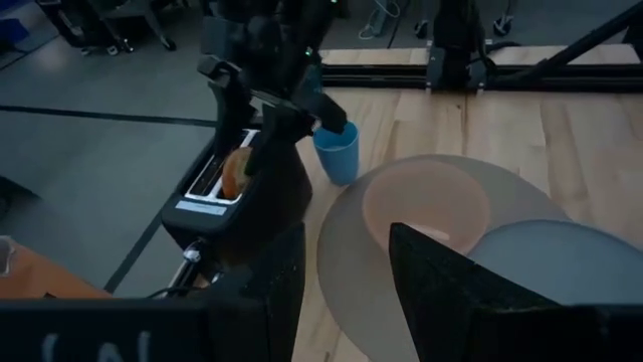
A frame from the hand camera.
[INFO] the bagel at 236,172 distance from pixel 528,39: 267 cm.
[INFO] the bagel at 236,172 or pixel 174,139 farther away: Pixel 174,139.
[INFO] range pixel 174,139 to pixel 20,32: 328 cm.
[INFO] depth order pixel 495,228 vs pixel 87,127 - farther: Pixel 87,127.
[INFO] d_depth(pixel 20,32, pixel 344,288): 331 cm.
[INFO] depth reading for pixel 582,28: 229 cm.
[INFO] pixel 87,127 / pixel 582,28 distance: 378 cm.
